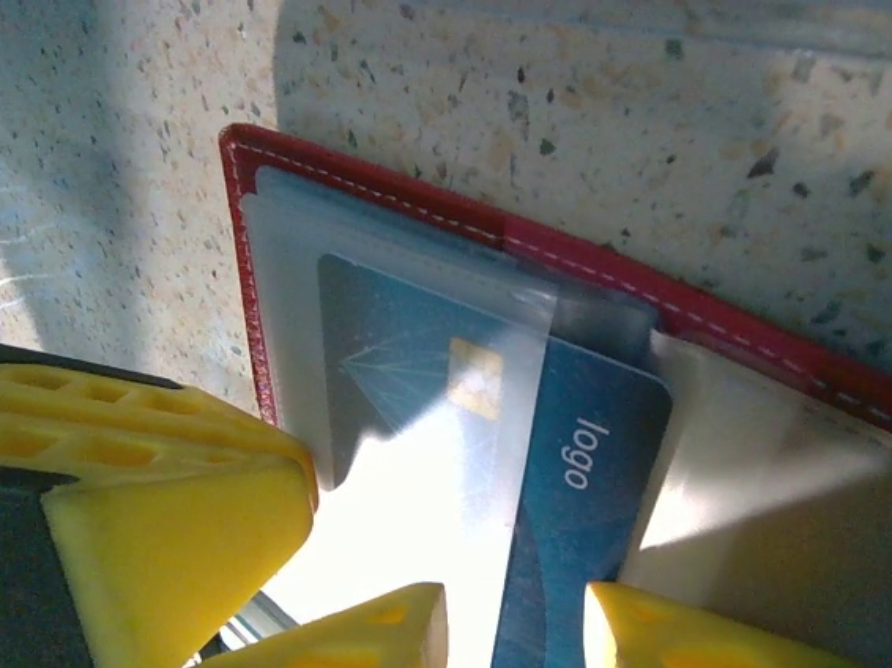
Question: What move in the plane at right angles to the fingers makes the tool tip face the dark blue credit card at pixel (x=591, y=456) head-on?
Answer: 0.9 cm to the right and 2.9 cm up.

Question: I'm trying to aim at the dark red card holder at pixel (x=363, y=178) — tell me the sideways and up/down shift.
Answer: 2.3 cm to the left and 5.9 cm up, roughly.

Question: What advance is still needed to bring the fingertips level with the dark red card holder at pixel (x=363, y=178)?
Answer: That'd be 2.7 cm.

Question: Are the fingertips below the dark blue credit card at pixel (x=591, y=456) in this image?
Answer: Yes.

